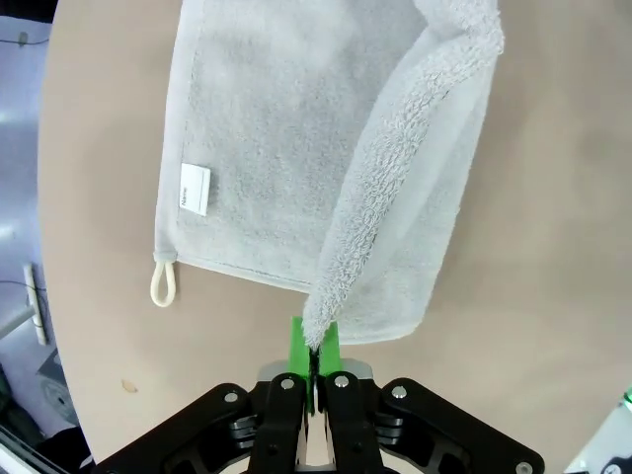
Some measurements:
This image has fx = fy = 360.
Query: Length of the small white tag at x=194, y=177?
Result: 31 mm.
